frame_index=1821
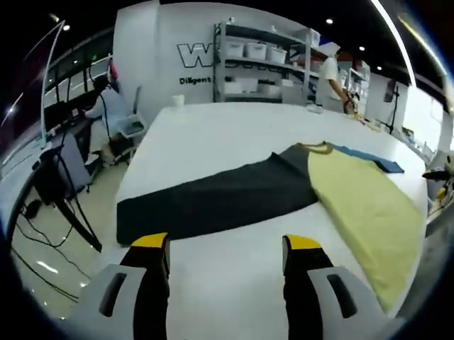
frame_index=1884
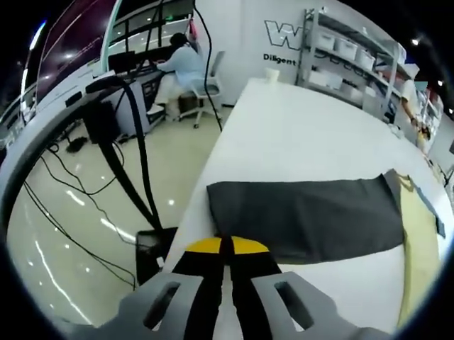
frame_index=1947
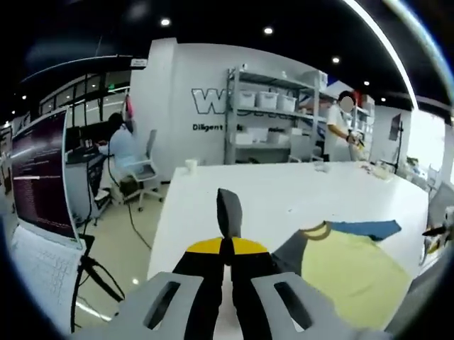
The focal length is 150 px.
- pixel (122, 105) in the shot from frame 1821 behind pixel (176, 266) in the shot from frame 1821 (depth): 1.2 m
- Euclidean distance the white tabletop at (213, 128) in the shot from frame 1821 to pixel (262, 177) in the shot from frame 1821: 0.3 m
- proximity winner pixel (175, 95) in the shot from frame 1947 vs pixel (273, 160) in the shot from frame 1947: pixel (175, 95) in the shot from frame 1947
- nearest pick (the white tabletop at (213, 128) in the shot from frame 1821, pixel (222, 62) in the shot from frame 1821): the white tabletop at (213, 128) in the shot from frame 1821
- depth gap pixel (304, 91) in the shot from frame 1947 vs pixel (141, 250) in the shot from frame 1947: 1.4 m
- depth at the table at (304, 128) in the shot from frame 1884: 0.3 m
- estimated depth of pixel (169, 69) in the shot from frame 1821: 1.9 m
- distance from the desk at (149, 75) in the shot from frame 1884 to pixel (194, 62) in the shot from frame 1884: 0.5 m
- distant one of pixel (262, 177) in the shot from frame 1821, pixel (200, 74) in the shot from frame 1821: pixel (200, 74) in the shot from frame 1821
